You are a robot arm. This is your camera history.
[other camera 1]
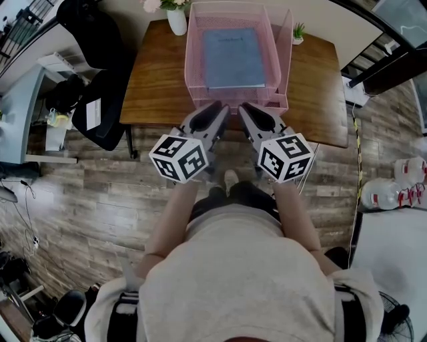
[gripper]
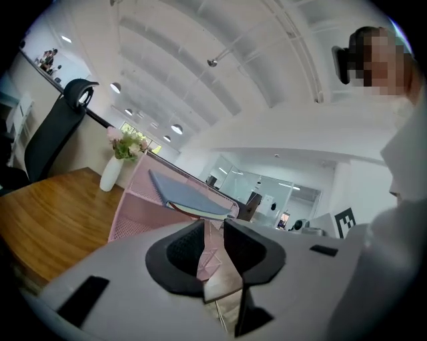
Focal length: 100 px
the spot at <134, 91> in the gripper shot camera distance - 3.24 m
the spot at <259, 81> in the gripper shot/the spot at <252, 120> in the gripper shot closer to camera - the spot at <259, 81> in the gripper shot
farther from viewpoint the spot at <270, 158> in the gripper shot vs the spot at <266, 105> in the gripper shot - the spot at <270, 158> in the gripper shot
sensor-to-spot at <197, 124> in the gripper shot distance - 4.41 m
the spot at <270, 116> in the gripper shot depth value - 2.06 m
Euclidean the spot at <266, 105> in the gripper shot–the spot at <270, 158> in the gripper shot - 1.63 m
